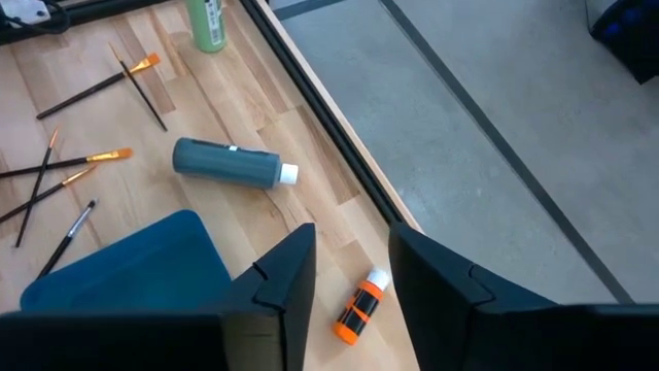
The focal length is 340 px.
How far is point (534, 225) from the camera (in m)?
1.564
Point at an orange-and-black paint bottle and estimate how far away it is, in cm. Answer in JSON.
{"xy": [353, 319], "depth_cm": 41.2}
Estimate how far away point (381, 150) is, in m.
1.556
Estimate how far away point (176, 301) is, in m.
0.413
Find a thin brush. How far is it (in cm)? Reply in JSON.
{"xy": [117, 57], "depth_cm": 51.8}
